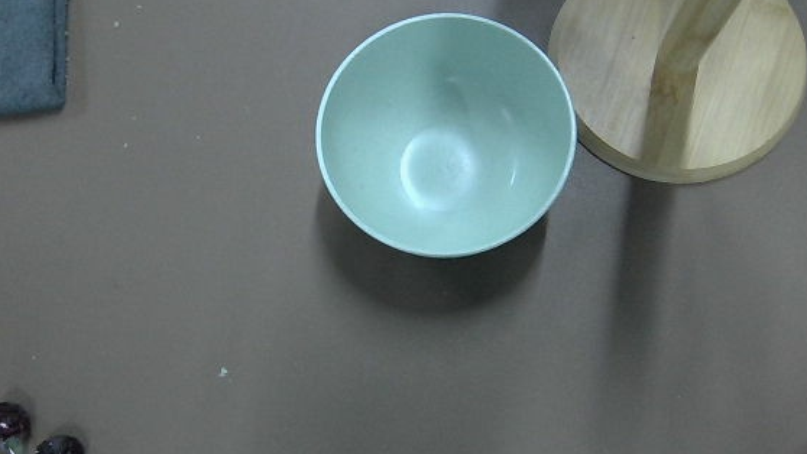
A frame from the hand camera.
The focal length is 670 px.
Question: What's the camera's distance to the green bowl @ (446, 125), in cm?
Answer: ~39.2 centimeters.

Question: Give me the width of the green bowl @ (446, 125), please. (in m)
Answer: ~0.133 meters.

